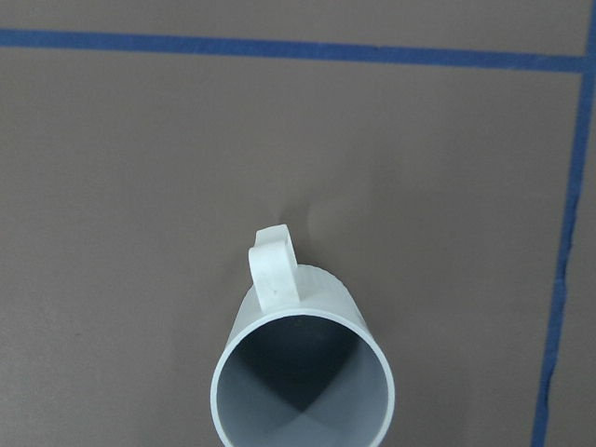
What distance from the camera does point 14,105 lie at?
0.26m

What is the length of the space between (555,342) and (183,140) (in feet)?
0.91

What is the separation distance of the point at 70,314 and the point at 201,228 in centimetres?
10.3

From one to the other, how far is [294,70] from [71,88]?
0.443 feet

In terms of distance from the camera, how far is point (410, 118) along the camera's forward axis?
10.54 inches

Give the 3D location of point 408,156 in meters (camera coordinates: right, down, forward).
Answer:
(0.069, -0.043, 0.271)

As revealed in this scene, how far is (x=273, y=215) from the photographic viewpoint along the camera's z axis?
0.28 meters

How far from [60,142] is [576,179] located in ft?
1.06

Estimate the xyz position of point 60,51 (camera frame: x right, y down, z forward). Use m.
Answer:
(-0.142, -0.104, 0.257)

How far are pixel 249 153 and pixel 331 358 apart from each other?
5.51 inches

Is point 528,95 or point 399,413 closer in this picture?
point 528,95

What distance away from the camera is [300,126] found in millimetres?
267

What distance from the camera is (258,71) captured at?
0.26 meters

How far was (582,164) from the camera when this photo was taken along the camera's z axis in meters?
0.27

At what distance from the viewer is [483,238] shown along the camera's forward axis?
0.28m

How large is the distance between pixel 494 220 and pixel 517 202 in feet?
0.06

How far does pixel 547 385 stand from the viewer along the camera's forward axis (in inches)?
11.62

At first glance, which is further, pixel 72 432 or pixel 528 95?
pixel 72 432

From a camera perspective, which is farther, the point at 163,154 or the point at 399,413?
the point at 399,413

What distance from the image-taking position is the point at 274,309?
187 mm

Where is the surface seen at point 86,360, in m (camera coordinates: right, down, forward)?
(-0.140, 0.089, 0.285)
